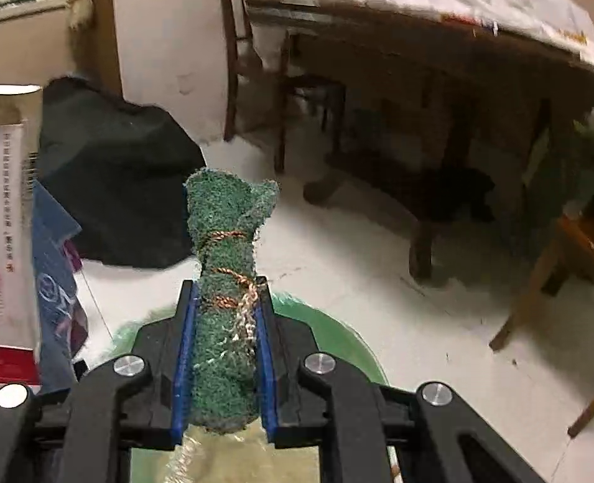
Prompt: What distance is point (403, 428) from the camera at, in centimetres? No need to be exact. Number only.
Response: 7

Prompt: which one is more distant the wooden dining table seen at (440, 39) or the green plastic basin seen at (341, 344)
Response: wooden dining table

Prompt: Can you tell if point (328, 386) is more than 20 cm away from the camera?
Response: no

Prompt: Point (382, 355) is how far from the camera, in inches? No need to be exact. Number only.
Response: 35

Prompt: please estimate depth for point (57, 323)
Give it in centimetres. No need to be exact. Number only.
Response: 44

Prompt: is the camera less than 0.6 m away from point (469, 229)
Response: no

